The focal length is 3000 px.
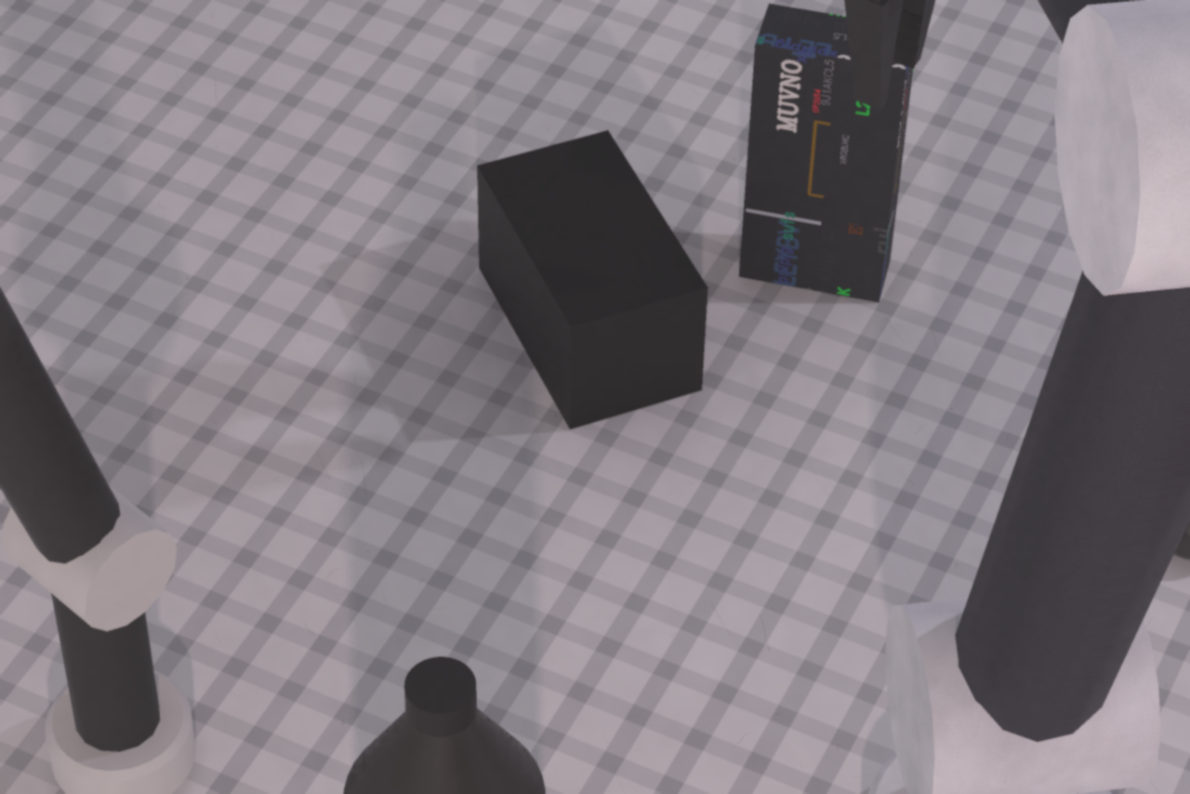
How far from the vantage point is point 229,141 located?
6.348ft

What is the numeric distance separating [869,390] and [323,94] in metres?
0.432

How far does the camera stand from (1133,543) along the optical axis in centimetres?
123.8

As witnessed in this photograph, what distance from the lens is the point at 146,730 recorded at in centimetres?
155.7

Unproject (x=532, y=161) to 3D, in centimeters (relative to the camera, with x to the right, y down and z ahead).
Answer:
(-3.8, -14.1, 179.6)

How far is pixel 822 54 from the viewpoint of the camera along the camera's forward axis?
171.4 centimetres

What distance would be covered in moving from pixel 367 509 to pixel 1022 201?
482 mm

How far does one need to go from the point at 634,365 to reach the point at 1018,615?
0.472 meters

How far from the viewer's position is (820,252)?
182.3 centimetres

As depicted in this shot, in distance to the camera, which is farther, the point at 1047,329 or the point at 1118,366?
the point at 1047,329

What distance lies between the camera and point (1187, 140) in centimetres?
100.0

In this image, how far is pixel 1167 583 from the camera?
1.691 meters

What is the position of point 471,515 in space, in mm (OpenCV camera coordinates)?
(-71, 68, 1718)

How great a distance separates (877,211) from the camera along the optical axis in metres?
1.788

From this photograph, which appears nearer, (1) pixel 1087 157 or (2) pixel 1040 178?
(1) pixel 1087 157

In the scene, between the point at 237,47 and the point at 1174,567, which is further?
the point at 237,47

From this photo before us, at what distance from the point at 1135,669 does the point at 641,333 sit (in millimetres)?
423
